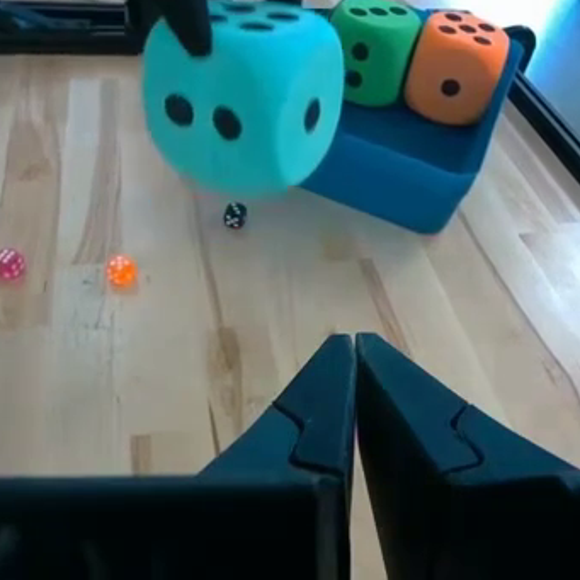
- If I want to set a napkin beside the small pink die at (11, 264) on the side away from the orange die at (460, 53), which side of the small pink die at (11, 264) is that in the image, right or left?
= left
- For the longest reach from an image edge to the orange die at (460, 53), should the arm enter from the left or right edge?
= left
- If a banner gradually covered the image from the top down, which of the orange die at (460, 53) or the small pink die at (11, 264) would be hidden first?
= the orange die
